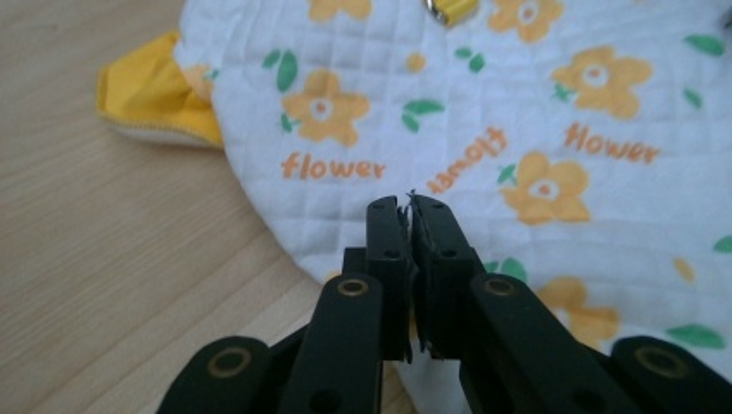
What is the depth value of the spot at (85, 185)?
A) 13.7 cm
B) 8.0 cm
C) 40.2 cm
D) 23.5 cm

A

What is the depth value of the spot at (292, 156)?
A) 25.5 cm
B) 12.1 cm
C) 5.7 cm
D) 53.7 cm

B

What is the depth value of the spot at (33, 92)?
A) 15.7 cm
B) 49.9 cm
C) 28.0 cm
D) 88.8 cm

A

What is the depth value of the spot at (370, 221)?
A) 8.9 cm
B) 19.5 cm
C) 4.0 cm
D) 1.8 cm

A

What is the depth value of the spot at (54, 249)?
A) 24.5 cm
B) 12.7 cm
C) 6.6 cm

B

